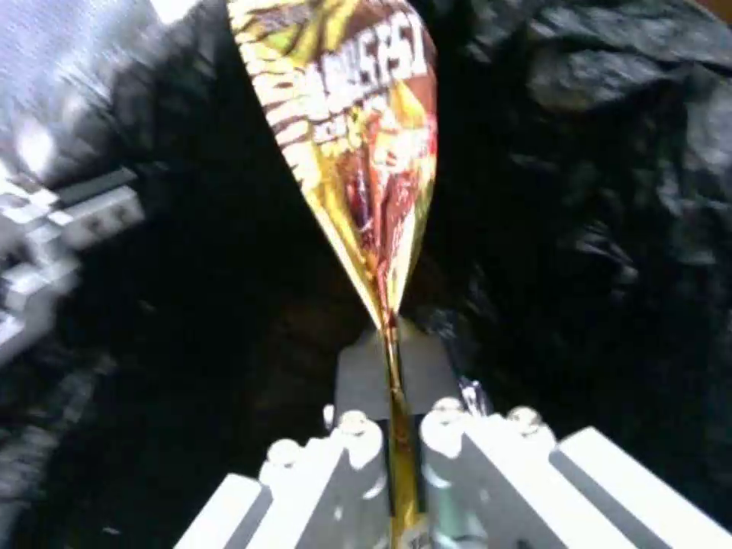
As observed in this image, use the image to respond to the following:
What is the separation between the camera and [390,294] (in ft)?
0.392

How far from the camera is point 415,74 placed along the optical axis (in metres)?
0.130

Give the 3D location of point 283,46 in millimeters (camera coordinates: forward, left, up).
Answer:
(127, 28, 57)

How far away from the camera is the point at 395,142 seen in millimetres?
127

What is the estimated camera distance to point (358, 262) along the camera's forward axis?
0.398 feet

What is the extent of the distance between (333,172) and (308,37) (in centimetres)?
3.7

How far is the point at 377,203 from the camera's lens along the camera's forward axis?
0.408 ft

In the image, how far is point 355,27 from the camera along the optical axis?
12.8cm

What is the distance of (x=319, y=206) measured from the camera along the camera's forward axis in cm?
12.3

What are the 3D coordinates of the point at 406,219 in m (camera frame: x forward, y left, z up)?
(0.125, -0.014, 0.013)

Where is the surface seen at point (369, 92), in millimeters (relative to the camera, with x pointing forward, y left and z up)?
(126, -1, 45)

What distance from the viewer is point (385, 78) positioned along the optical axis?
127 mm

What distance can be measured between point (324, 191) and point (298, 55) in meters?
0.036

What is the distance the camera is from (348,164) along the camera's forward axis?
0.408 feet

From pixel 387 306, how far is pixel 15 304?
0.129 meters

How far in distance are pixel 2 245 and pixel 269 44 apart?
4.41 inches
